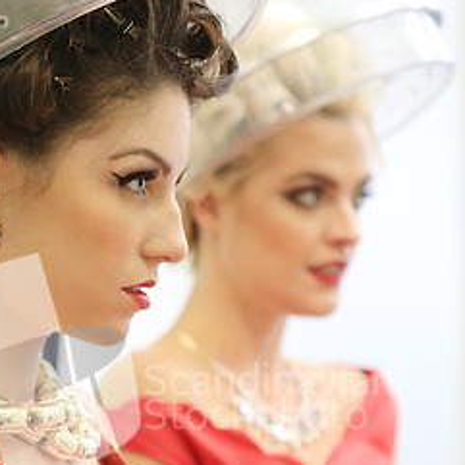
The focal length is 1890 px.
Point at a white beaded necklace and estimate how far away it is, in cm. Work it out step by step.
Position in the image: (263, 411)
Opposite edges: (174, 336), (317, 438)
Size in the image = √((317 - 174)² + (438 - 336)²) = 176 px
True size ≈ 17.0 cm
Depth = focal length × true size / size in the image = 1890 × 17.0 / 176 = 182.6 cm
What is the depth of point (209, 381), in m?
1.805
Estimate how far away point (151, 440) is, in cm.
169.4
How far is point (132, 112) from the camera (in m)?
1.263
